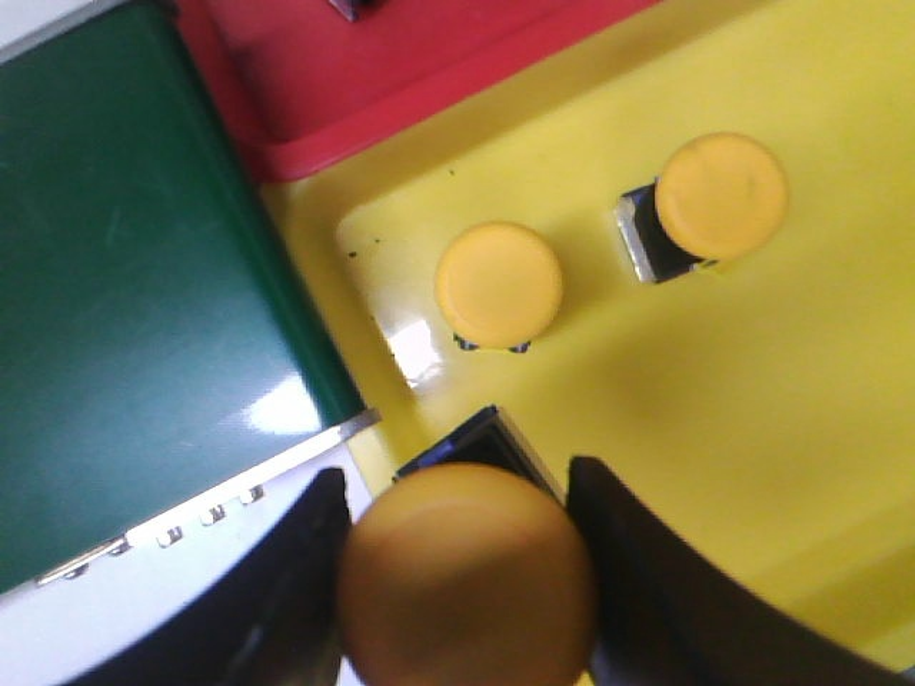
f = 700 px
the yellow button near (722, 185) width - 1.5 inches.
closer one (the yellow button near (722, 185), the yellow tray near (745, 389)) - The yellow button.
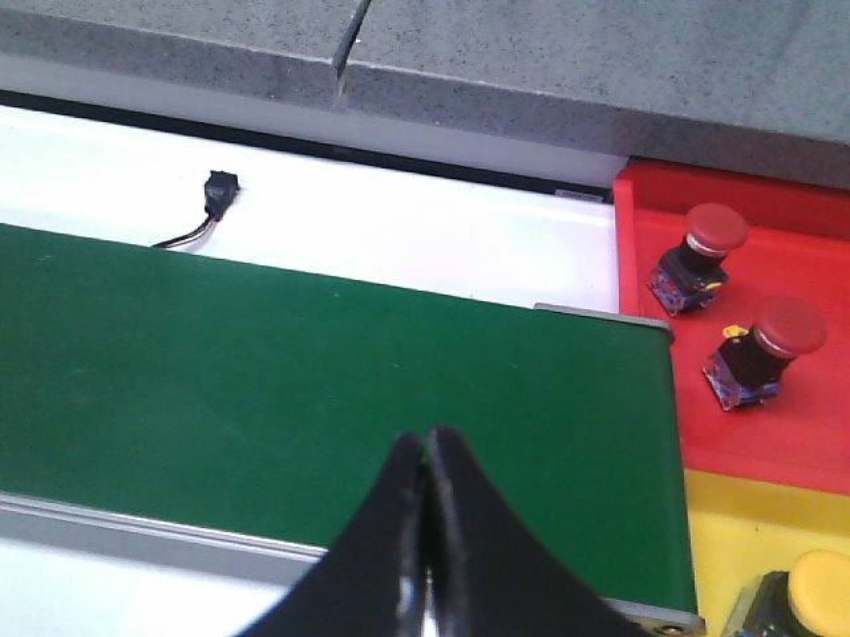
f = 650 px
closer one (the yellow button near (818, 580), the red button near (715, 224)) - The yellow button.
